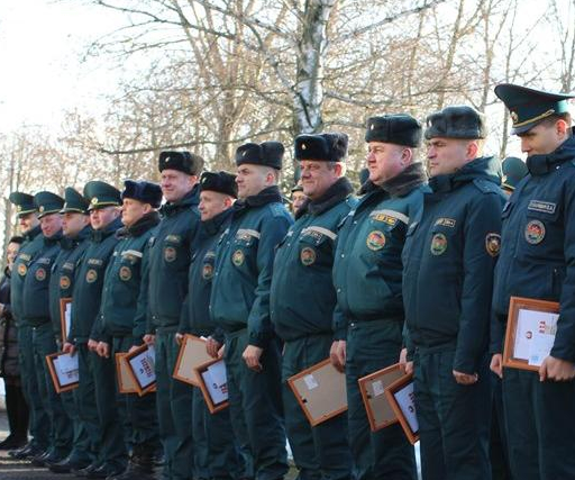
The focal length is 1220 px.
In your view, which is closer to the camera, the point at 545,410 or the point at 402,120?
the point at 545,410

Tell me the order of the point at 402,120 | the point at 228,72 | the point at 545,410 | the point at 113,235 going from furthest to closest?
the point at 228,72 → the point at 113,235 → the point at 402,120 → the point at 545,410

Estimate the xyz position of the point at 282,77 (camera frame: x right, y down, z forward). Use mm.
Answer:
(-58, -1828, 13732)

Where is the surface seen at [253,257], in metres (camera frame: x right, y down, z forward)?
(-0.24, 0.13, 8.58)

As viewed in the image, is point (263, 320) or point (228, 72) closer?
point (263, 320)

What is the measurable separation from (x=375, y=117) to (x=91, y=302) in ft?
14.3

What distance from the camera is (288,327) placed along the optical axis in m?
7.79

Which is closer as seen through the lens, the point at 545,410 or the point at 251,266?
the point at 545,410

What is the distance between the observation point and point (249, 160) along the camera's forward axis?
28.5ft

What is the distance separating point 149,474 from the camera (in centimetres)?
1006

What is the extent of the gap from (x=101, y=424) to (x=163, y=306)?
1.60 m

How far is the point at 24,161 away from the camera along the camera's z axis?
50.8 m

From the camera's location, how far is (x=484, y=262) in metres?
6.21

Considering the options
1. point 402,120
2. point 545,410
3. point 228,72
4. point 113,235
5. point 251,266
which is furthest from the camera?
point 228,72

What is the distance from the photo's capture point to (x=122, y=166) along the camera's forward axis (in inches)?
862

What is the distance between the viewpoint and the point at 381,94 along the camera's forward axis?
1519 centimetres

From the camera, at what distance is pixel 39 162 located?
47.4 meters

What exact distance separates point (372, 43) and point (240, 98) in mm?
2061

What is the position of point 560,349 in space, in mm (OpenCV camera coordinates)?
(1241, 495, 5538)

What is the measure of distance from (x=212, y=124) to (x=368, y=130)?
412 inches

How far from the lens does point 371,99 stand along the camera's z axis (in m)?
15.2

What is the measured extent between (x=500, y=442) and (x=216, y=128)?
397 inches

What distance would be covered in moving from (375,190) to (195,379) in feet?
7.63
